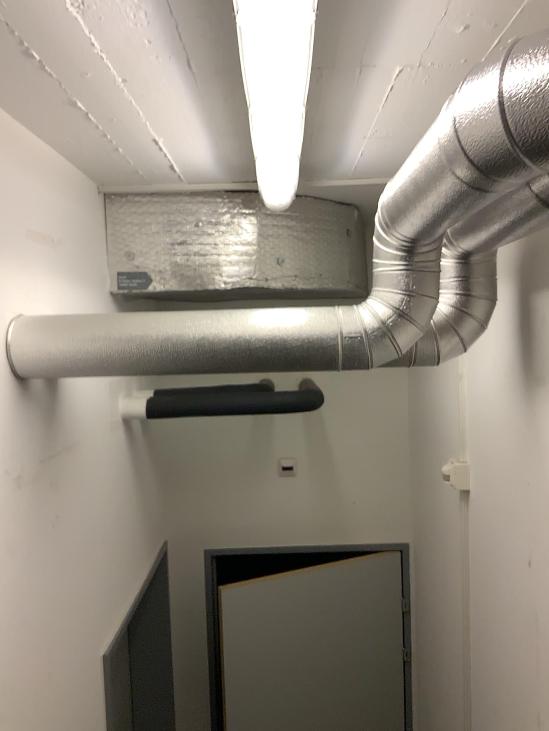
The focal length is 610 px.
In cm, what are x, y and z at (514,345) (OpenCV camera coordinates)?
(65, -3, 165)

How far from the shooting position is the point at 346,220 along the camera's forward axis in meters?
2.37

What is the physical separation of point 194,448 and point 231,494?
0.95 feet

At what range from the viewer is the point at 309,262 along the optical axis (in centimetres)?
226

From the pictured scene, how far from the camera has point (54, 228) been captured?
1.61 meters

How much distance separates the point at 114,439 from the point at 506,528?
1.28 metres

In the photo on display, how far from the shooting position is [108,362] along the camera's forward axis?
1.34 meters

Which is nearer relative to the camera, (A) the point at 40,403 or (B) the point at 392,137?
(A) the point at 40,403

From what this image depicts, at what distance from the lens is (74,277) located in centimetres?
175

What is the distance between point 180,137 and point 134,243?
2.14ft

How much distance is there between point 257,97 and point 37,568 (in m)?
1.13

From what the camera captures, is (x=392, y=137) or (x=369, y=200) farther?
(x=369, y=200)

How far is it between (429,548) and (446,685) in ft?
1.74

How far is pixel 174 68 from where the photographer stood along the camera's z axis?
1.15 meters

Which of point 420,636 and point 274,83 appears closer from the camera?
point 274,83

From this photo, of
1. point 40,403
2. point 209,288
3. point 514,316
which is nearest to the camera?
point 40,403

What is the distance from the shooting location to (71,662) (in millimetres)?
1630

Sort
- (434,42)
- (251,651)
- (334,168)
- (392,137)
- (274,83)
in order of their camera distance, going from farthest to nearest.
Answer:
(251,651), (334,168), (392,137), (434,42), (274,83)

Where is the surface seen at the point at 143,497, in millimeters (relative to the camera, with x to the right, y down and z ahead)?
(-546, 585, 2576)

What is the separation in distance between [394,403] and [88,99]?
2081mm

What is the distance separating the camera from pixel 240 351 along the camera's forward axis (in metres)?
1.33

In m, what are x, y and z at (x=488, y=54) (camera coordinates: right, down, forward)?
(0.37, -0.52, 1.06)

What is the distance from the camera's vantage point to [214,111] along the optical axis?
4.47 ft
